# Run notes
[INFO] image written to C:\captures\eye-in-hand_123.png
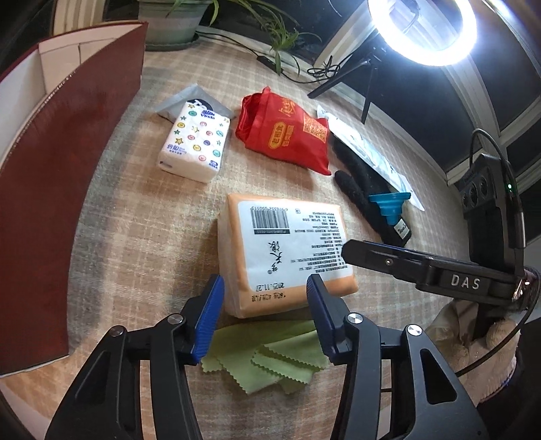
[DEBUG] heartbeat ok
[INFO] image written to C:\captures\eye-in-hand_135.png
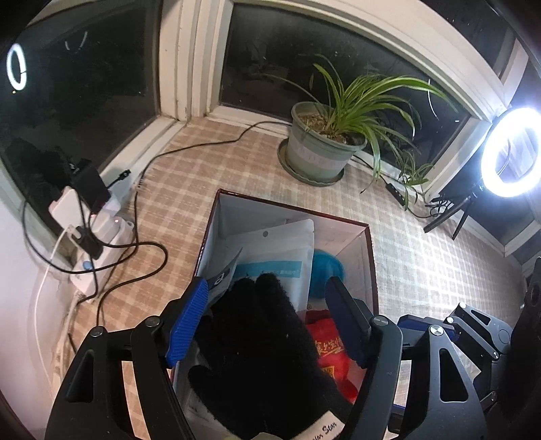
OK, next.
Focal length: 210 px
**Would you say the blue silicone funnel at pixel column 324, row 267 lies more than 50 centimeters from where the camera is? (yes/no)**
no

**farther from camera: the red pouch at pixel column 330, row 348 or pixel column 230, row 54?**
pixel column 230, row 54

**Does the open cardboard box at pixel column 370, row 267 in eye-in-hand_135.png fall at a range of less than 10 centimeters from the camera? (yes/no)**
no

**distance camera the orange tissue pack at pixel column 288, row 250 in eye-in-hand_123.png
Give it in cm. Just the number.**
14.2

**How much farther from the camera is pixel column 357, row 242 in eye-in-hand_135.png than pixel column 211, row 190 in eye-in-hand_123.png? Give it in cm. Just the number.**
7.9

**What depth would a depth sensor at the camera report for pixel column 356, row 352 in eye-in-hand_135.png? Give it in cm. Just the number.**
6.8

